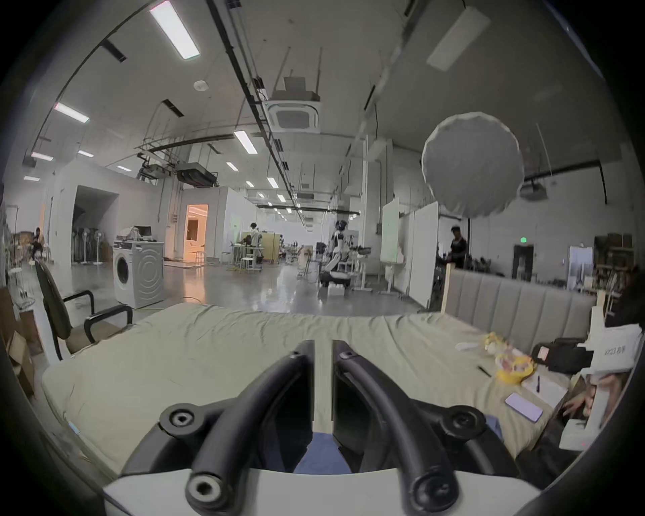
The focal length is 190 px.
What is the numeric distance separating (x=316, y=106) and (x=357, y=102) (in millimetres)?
2798

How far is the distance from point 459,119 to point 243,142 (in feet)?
15.224

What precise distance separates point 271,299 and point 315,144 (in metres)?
6.266

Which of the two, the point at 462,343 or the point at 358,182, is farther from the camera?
the point at 358,182

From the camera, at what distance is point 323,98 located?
4202 millimetres

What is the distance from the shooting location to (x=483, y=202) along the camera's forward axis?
1.089m

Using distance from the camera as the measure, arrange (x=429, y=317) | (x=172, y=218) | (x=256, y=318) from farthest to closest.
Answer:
(x=172, y=218) → (x=429, y=317) → (x=256, y=318)

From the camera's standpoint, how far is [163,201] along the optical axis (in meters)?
5.456

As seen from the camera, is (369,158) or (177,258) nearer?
(369,158)

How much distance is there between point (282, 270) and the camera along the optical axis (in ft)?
20.181

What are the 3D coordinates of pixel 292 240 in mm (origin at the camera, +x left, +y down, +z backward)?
(1210, -711, -7465)

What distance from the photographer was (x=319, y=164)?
7793 mm

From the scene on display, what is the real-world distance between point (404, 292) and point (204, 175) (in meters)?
7.294

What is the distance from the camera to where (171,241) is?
19.125 feet

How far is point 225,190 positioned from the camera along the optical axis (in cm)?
644.8

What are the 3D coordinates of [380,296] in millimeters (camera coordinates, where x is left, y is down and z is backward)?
(-1221, 788, -3863)

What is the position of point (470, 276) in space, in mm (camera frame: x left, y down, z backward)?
(-988, 123, -1035)

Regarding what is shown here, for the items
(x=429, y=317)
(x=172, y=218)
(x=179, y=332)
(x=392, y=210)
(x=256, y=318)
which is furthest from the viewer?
(x=172, y=218)

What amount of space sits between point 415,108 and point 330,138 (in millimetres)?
3293

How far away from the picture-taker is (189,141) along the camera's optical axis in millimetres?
3919

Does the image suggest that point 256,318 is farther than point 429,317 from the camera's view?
No

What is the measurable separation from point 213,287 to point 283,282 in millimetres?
1721

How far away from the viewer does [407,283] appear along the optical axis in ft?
12.143
